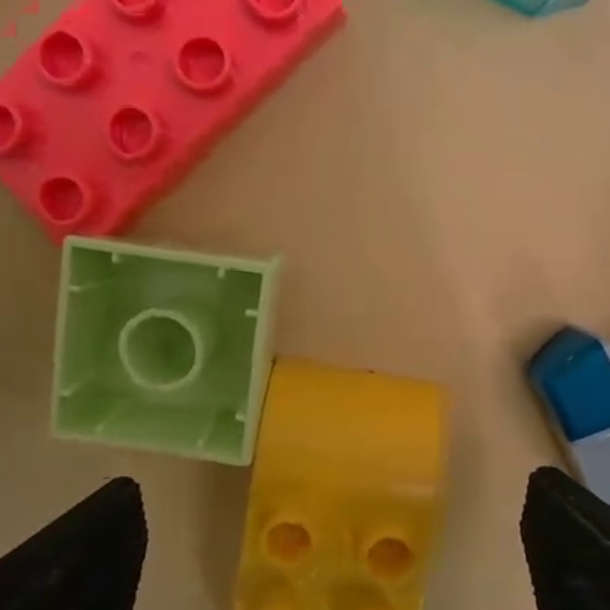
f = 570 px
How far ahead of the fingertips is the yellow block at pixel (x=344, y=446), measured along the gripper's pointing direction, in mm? 6 mm
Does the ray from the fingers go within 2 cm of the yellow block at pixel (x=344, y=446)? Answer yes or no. yes
